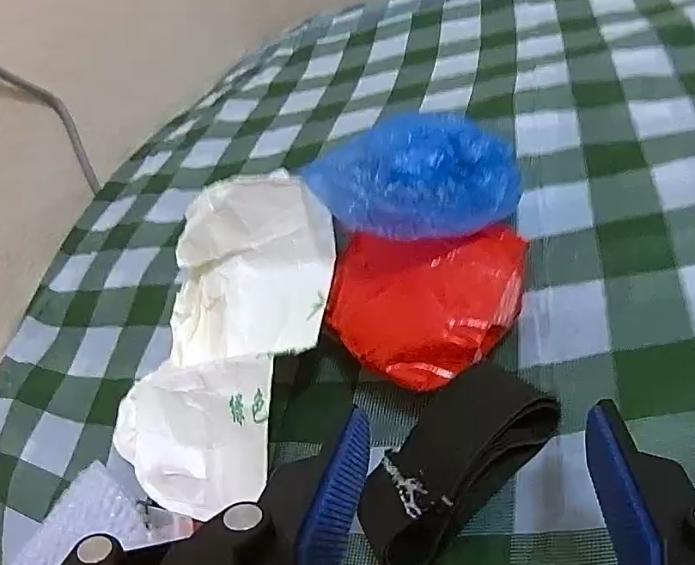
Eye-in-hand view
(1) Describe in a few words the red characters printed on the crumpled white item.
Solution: The characters are green, not red.
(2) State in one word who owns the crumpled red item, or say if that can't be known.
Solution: Unknown
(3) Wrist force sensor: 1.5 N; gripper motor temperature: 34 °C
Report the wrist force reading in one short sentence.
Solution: The wrist force sensor reads 1.5 N.
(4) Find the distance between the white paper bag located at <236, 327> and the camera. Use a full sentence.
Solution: The distance between the camera and the white paper bag located at <236, 327> comes out to 211 mm.
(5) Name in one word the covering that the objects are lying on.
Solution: Tablecloth
